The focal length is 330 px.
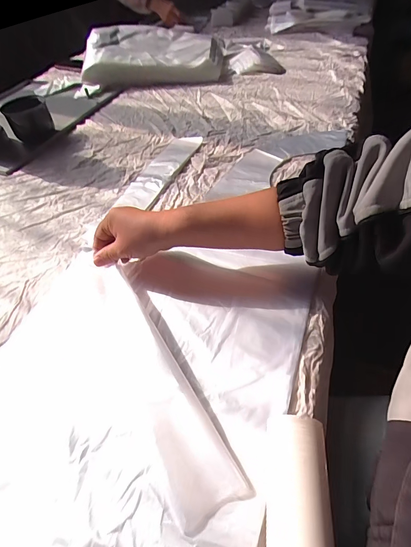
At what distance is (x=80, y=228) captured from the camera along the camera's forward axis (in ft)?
1.647

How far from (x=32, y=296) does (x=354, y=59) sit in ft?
3.352

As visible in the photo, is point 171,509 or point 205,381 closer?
point 171,509

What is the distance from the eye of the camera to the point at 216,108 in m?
0.760

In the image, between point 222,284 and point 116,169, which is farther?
point 116,169

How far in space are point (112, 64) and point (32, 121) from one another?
0.301 meters

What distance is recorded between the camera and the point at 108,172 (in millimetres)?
603

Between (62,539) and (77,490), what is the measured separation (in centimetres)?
3.2

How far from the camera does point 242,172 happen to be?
0.555 metres

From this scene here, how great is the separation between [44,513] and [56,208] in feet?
1.416

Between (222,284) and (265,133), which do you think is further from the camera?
(265,133)

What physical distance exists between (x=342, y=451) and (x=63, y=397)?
0.971 feet

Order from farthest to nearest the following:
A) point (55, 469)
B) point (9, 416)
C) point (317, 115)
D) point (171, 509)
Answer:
point (317, 115) > point (9, 416) > point (55, 469) > point (171, 509)

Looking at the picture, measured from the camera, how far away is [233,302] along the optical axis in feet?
1.267

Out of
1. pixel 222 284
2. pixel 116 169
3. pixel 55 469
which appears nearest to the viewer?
pixel 55 469

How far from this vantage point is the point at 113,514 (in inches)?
10.10

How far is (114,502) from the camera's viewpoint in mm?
261

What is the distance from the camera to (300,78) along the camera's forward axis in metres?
0.849

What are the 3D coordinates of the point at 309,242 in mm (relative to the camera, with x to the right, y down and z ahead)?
(101, -30, 315)

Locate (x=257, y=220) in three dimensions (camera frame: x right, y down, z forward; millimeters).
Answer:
(54, -55, 338)

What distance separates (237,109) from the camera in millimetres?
723

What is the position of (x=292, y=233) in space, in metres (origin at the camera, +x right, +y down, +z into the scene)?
(0.089, -0.040, 0.331)

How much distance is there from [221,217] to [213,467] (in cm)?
23.3
